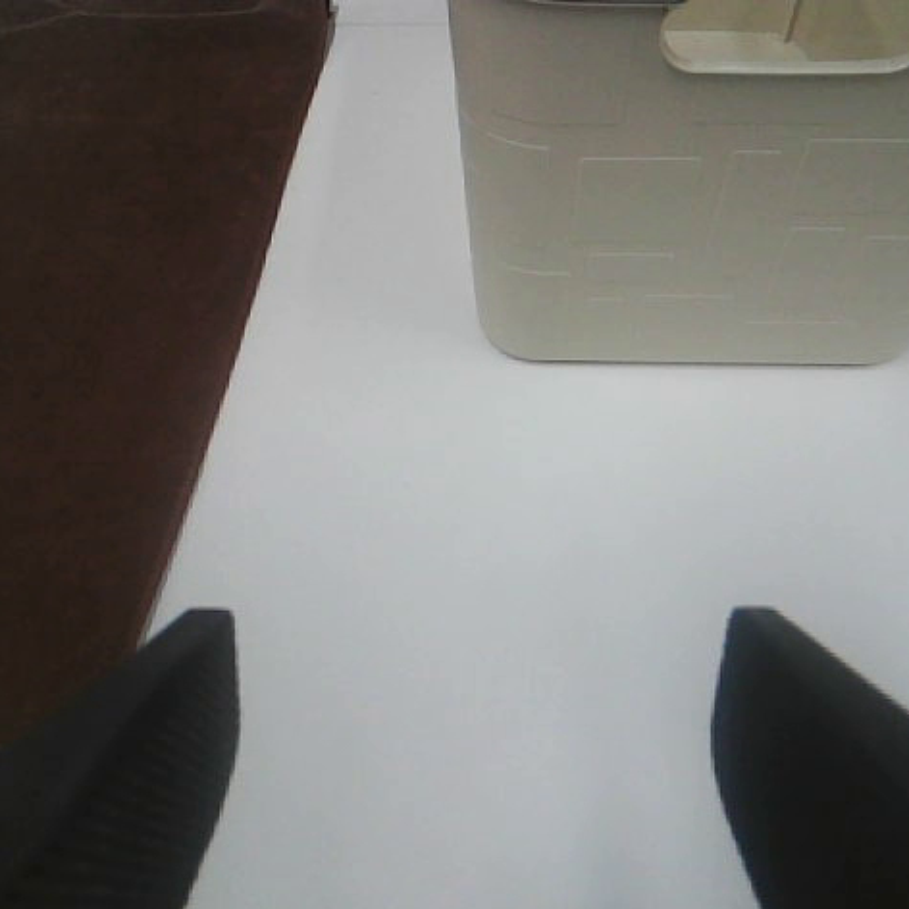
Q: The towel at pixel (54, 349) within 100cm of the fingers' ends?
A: Yes
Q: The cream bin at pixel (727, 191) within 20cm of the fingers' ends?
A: No
